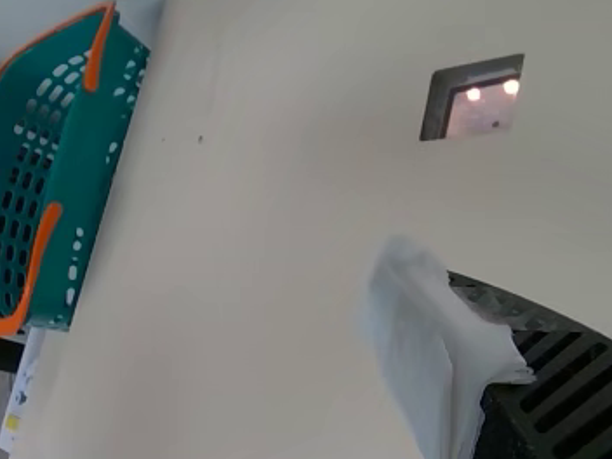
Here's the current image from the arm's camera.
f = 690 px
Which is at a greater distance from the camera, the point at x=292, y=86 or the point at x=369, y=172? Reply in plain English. Looking at the point at x=292, y=86 and the point at x=369, y=172, the one further back is the point at x=292, y=86.
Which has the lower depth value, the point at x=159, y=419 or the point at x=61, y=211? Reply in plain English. Out of the point at x=159, y=419 and the point at x=61, y=211, closest to the camera is the point at x=159, y=419.
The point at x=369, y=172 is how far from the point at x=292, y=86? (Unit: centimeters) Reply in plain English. distance from the point at x=292, y=86 to the point at x=369, y=172 is roughly 12.5 centimetres
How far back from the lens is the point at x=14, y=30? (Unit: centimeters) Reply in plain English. The point at x=14, y=30 lies at roughly 110.9 centimetres from the camera.
